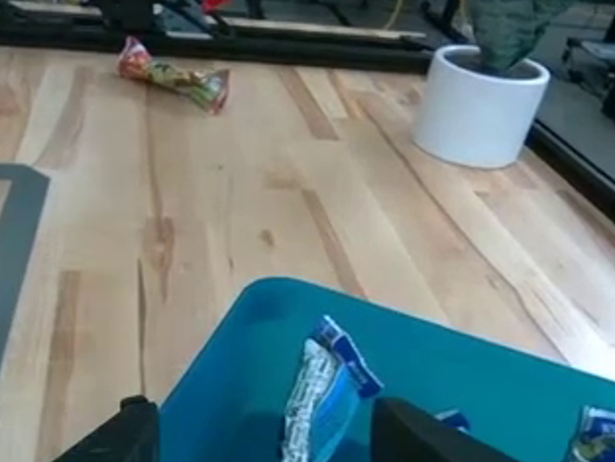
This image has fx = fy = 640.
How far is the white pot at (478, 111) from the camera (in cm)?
52.3
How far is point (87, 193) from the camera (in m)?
0.439
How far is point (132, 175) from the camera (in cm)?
46.7
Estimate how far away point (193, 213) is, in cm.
43.2
